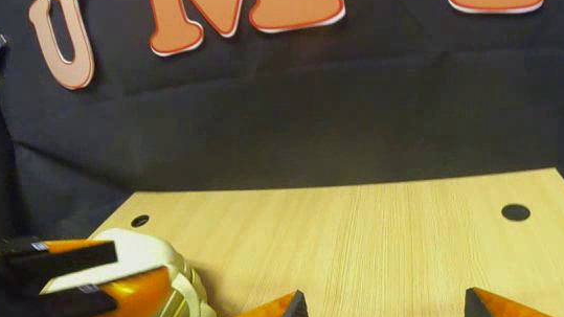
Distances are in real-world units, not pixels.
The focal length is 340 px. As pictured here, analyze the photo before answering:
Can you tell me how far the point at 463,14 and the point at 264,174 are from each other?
517 millimetres

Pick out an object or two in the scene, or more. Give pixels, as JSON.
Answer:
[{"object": "suitcase", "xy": [188, 309]}]

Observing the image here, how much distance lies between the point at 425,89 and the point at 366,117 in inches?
4.62

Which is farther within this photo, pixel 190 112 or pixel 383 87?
pixel 190 112

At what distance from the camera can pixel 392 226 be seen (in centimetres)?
54.3

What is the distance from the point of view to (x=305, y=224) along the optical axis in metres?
0.618

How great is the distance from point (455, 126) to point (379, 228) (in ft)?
0.818

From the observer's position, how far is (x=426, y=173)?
615 mm

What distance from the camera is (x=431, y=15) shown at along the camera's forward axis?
42.2 centimetres

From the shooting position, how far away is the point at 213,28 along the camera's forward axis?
20.51 inches

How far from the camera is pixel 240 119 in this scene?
2.080ft

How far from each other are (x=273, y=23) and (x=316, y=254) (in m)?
0.430

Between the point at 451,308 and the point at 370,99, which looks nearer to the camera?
the point at 451,308

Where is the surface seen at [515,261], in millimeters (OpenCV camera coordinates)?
(331, 179, 383)

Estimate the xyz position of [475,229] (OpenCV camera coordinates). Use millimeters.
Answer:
(309, 137, 469)

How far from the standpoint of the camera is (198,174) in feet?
2.506

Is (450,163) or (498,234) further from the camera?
(450,163)

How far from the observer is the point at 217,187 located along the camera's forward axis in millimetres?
777
